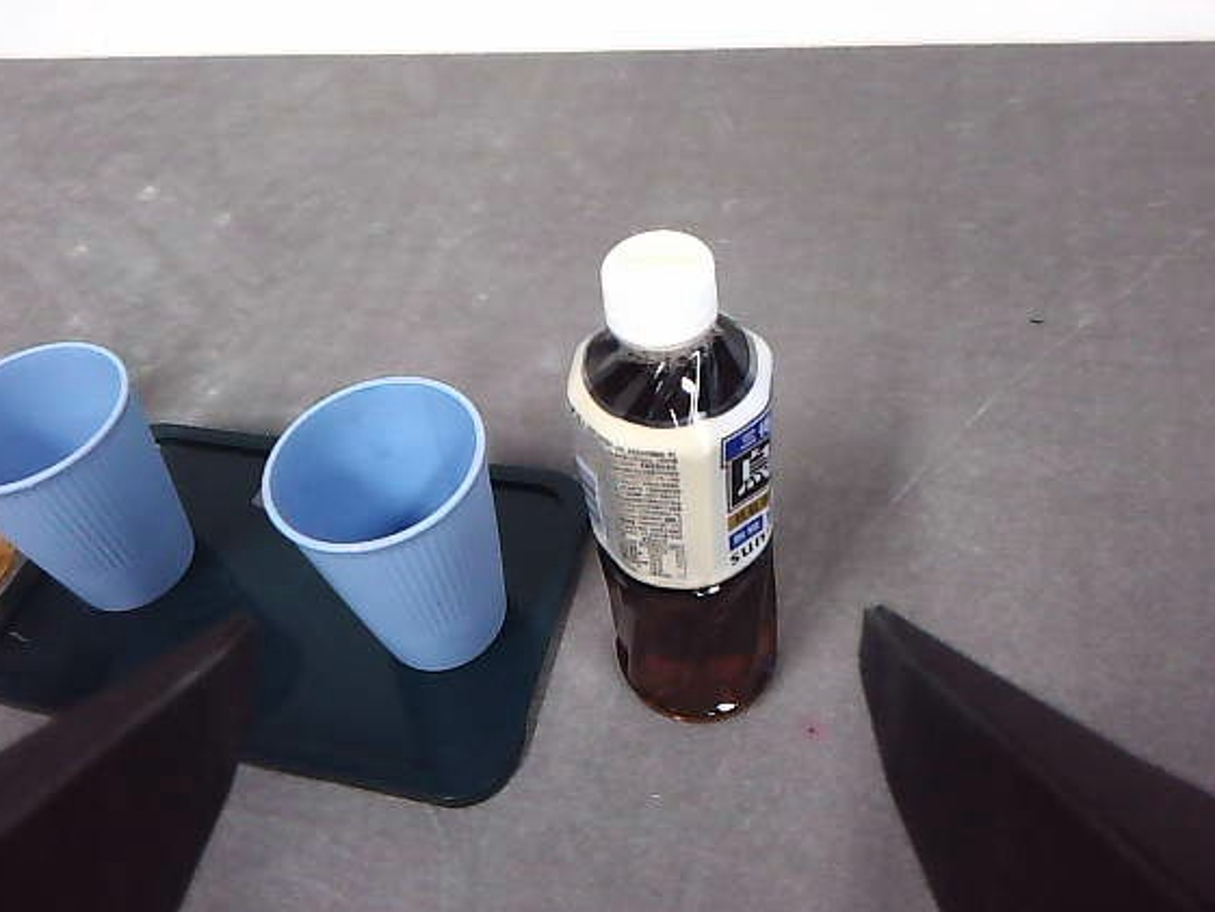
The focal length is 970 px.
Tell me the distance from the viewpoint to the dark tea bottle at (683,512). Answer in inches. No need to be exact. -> 11in
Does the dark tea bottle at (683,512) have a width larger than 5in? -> Nope
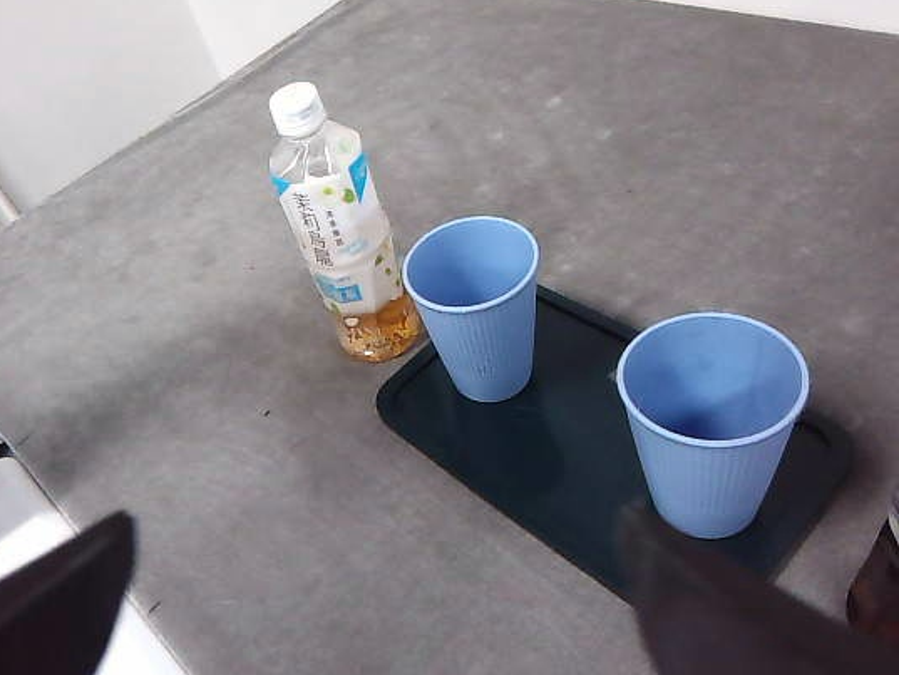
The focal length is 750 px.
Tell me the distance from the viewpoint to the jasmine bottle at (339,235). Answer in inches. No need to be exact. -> 19in
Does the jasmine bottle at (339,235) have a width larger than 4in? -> Nope
